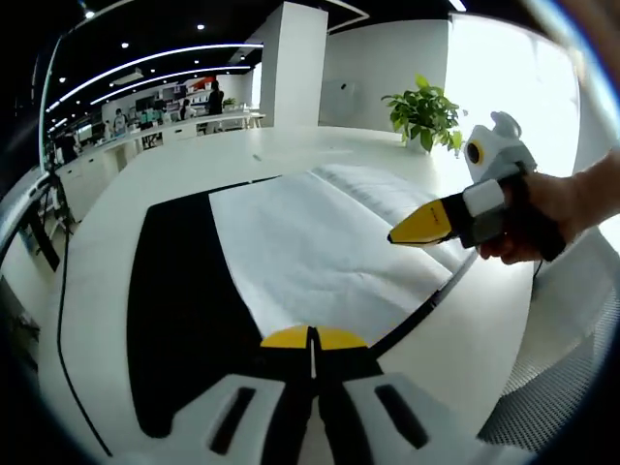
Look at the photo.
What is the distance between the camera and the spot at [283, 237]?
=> 0.214 meters.
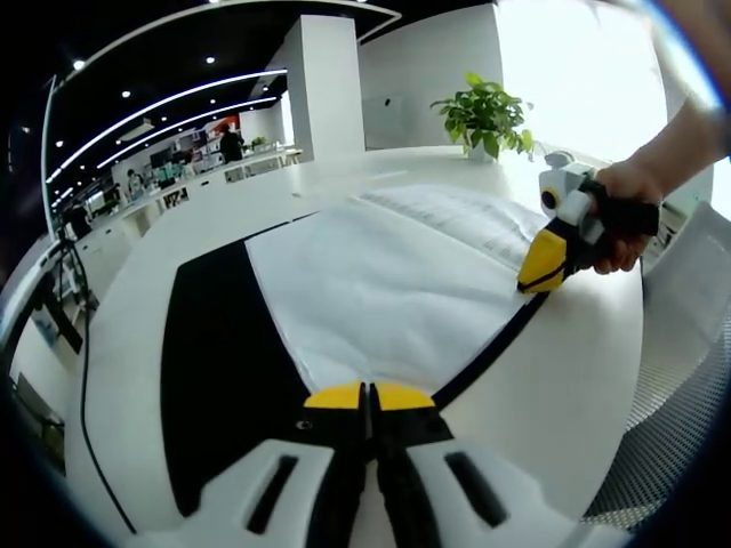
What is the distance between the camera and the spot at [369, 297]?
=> 0.181 meters.
